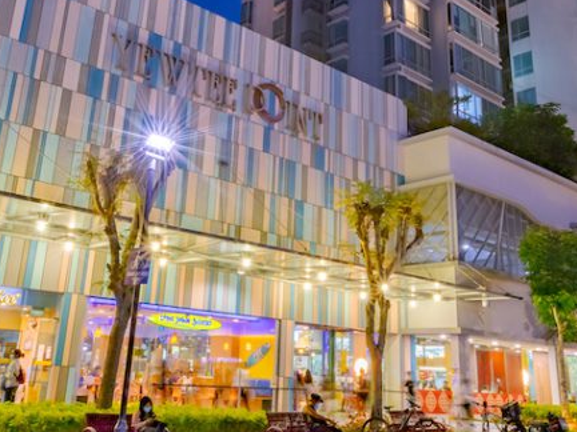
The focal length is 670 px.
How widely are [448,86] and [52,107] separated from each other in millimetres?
31373

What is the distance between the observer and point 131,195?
19504 mm

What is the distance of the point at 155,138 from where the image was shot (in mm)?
11619

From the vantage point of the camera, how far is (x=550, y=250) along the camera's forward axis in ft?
91.0

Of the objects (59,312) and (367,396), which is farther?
(367,396)

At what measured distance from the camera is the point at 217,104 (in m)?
25.2

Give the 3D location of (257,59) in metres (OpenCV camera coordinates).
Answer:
(-1.32, -6.56, 27.14)

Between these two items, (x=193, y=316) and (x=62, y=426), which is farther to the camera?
(x=193, y=316)

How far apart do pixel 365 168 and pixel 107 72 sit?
1310 centimetres

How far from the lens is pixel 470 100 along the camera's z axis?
152ft

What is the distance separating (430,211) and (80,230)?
17.3 meters

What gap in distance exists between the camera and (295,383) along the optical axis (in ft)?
83.6

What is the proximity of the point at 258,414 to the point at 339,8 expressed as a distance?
127ft

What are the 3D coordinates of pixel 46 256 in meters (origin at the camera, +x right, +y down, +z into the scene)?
(-7.11, 1.15, 19.45)

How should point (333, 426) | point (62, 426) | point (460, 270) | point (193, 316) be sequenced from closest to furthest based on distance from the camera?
point (62, 426) → point (333, 426) → point (193, 316) → point (460, 270)

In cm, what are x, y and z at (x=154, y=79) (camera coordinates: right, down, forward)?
(-484, -494, 2335)

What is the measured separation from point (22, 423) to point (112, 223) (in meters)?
4.28

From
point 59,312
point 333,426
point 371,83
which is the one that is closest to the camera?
point 333,426

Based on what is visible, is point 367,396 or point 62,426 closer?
point 62,426

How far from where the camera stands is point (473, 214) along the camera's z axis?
31048 millimetres

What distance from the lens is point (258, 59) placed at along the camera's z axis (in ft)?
89.2

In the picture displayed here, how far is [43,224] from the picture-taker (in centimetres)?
1770

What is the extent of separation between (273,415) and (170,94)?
13.2 m
